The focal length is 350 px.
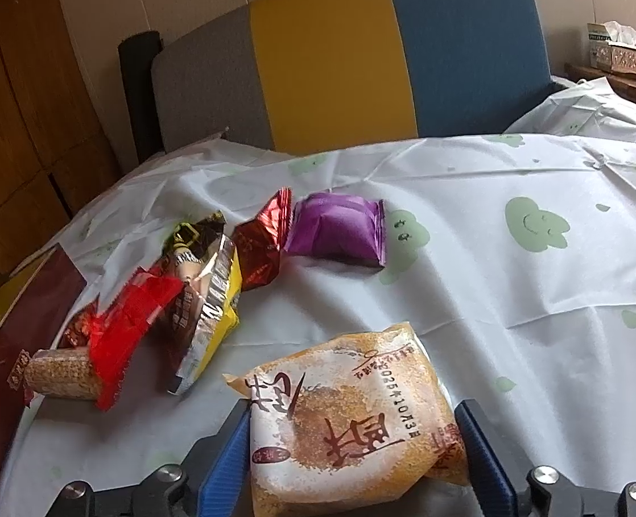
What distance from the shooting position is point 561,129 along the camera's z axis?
0.55m

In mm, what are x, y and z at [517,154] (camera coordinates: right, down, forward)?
(181, -104, 278)

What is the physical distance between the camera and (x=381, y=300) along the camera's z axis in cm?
17.1

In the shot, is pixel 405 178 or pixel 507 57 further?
pixel 507 57

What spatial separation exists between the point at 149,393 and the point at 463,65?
2.875 ft

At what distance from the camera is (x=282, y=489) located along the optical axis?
0.08 m

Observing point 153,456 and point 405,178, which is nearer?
point 153,456

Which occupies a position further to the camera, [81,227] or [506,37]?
[506,37]

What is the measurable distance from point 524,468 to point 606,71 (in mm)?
1137

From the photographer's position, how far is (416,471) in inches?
3.14

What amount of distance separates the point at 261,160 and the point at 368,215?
0.59 m

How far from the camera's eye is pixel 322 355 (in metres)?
0.12

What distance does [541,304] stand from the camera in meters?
0.14

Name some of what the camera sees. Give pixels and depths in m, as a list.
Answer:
- dark red foil packet (262,249): 0.187 m
- orange-and-white pastry packet (353,437): 0.090 m
- purple packet (342,232): 0.201 m
- red-wrapped sesame roll (97,357): 0.140 m
- silver-and-yellow bag (205,306): 0.158 m

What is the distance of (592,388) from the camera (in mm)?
98

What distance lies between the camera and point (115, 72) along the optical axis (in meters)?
1.13

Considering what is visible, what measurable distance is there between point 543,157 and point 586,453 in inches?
10.74

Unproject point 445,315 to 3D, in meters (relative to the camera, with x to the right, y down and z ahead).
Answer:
(0.058, 0.025, 0.151)
